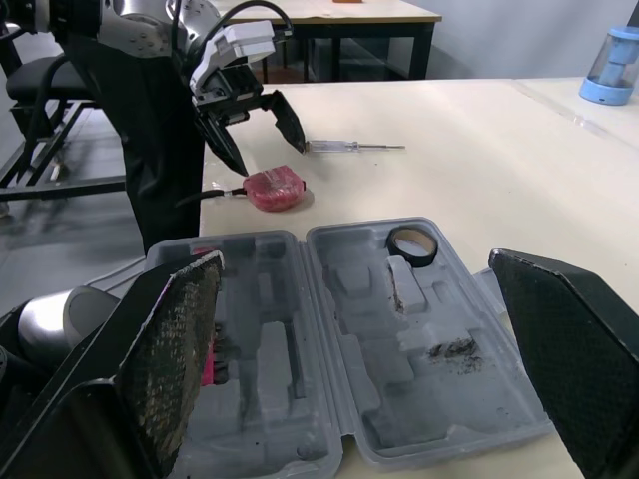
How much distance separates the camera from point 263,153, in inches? 19 inches
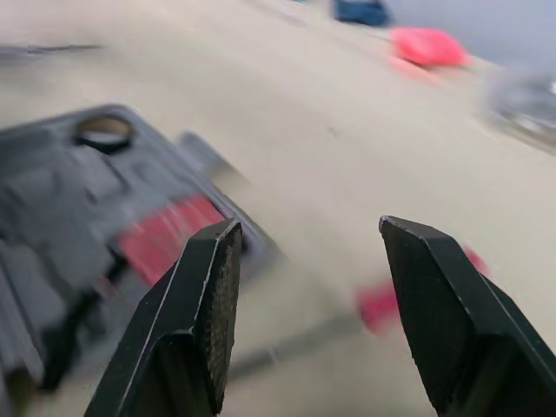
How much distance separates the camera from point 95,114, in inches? 11 inches
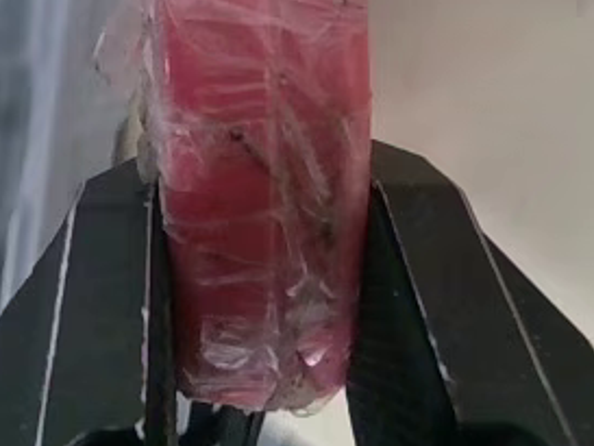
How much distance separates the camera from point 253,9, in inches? 3 inches
